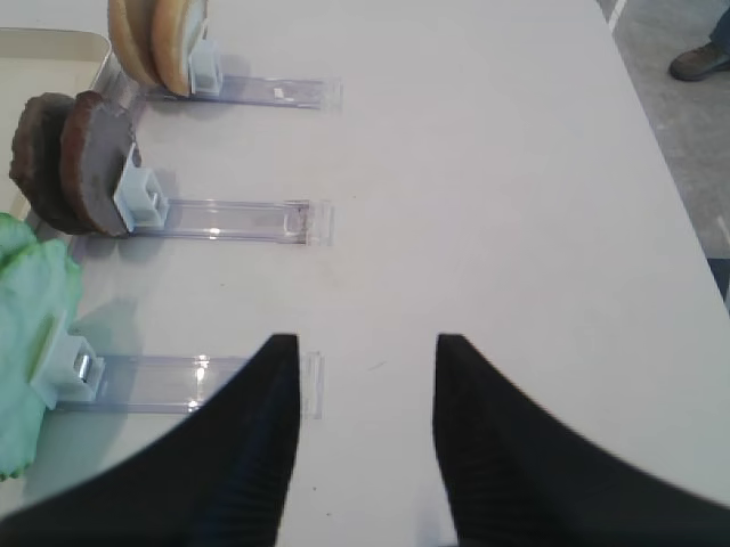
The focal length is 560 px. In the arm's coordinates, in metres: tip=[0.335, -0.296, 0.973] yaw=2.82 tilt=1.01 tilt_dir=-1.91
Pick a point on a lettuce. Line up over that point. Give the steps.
Lettuce: pixel (29, 332)
Going straight down, the gripper lands: below the picture
Error right in the picture ≈ -0.160 m
Error up in the picture ≈ 0.088 m
Picture right, in the arm's axes = (cos(yaw), sin(yaw)) = (cos(2.82), sin(2.82)) = (-0.949, 0.316)
Picture up, in the arm's axes = (-sin(yaw), cos(yaw)) = (-0.316, -0.949)
Move = error right × picture right + error up × picture up = -0.160 × (-0.949, 0.316) + 0.088 × (-0.316, -0.949) = (0.124, -0.134) m
Target = tip + move = (0.335, -0.296) + (0.124, -0.134) = (0.459, -0.430) m
Distance to move = √(0.124² + (-0.134)²) = 0.183 m
Lined up before the move (within 0.02 m)? 0.183 ≥ 0.02, so no
